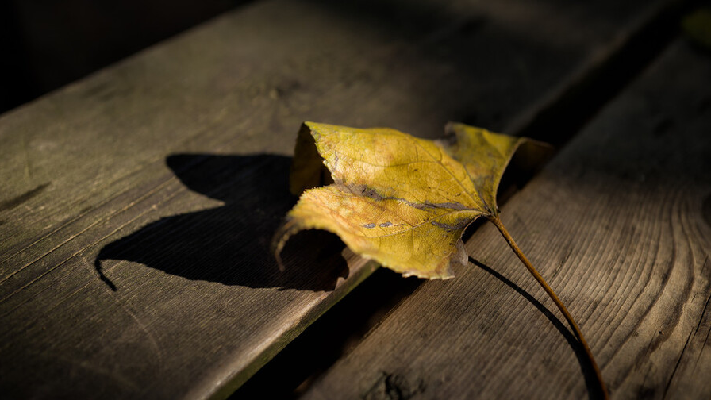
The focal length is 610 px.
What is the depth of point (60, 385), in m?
0.162
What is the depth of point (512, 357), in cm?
17.2
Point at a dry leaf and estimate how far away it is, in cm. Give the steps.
Position in the image: (413, 200)
Opposite edges: (296, 145), (607, 388)
Size in pixels = √((607 − 296)² + (388 − 145)²) = 395 px
Real size ≈ 11.7 cm
Distance = focal length × real size / size in pixels = 610 × 11.7 / 395 = 18.1 cm
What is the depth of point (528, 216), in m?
0.211
